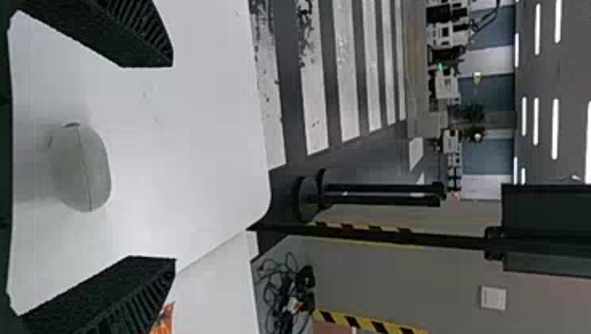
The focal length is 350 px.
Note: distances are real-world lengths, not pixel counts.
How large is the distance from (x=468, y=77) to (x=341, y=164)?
1160.4cm

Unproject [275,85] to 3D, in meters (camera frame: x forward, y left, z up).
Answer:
(2.091, 0.120, 0.488)

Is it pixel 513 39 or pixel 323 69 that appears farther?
pixel 513 39

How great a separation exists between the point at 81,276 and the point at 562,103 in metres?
8.194

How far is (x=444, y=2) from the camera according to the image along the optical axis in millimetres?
7865

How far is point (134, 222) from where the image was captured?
365 mm

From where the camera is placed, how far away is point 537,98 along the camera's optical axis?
877.2cm

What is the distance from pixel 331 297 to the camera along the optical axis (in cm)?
242.0

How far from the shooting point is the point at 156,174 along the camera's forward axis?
1.280 ft

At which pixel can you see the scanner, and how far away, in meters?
(82, 169), 0.240 meters

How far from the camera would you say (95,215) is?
0.328m

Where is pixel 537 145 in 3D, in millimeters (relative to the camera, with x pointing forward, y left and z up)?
(8668, -6161, 554)

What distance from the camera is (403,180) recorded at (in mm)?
5952

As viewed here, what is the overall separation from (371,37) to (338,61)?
1.262 m

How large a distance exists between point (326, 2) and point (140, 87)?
2775 mm

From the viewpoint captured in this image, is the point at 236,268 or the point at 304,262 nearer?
the point at 236,268

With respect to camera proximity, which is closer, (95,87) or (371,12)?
(95,87)

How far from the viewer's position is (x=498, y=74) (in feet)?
39.880
